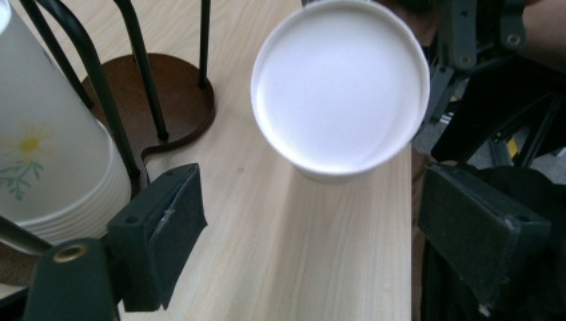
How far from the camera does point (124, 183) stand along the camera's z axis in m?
0.181

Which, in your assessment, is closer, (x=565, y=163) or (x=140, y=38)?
(x=140, y=38)

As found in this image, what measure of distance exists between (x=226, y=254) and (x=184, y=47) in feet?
0.716

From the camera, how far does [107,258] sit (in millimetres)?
62

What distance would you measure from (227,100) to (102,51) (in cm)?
12.9

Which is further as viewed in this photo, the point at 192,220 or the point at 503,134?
the point at 503,134

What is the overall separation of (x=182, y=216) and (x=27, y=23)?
32.0 centimetres

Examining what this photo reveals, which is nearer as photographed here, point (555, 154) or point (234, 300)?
point (234, 300)

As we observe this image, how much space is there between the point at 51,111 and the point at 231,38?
24.5cm

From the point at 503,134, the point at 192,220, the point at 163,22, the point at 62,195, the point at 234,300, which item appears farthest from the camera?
the point at 503,134

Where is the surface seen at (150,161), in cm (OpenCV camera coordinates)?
(-10.3, 0.0, 22.3)

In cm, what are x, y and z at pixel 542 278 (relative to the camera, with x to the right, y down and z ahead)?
(5.5, 2.5, 6.1)

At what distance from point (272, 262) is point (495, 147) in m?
1.439

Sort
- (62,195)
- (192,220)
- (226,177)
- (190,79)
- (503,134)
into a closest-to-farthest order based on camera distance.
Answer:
(192,220) < (62,195) < (226,177) < (190,79) < (503,134)

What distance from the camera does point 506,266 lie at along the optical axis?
0.204ft

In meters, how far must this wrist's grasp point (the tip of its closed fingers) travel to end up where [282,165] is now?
0.135

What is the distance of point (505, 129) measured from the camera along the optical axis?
1.248 meters

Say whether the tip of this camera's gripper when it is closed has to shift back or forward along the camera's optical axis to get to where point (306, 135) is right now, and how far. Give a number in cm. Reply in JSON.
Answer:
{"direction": "back", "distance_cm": 2.2}

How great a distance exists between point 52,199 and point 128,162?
60 mm

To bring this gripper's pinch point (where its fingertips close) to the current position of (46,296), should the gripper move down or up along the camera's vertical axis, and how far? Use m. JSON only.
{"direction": "down", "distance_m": 0.016}

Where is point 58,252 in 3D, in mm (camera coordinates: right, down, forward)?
(-48, 19, 61)

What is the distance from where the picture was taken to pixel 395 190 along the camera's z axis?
0.260 metres

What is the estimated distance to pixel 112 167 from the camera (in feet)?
0.527

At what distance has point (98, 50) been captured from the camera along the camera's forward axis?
0.896ft

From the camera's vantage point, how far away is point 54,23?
0.280m

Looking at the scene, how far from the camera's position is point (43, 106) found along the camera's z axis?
0.355ft

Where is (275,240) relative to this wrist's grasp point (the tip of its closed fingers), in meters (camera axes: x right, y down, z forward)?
(-0.015, 0.050, 0.098)
